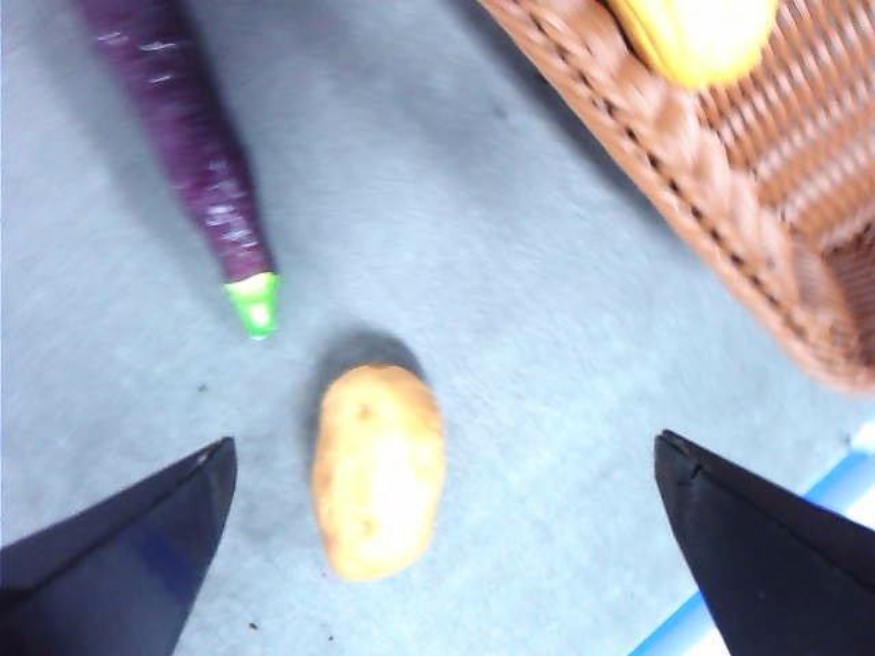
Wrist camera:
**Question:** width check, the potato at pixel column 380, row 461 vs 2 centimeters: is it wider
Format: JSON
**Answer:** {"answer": true}

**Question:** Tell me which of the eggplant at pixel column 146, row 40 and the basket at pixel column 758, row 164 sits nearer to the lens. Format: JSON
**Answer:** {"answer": "eggplant"}

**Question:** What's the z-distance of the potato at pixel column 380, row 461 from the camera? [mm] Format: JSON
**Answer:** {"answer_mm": 264}

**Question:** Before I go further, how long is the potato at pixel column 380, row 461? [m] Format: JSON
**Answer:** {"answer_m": 0.094}

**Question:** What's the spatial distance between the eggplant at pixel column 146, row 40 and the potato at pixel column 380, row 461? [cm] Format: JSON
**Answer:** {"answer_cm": 19.8}

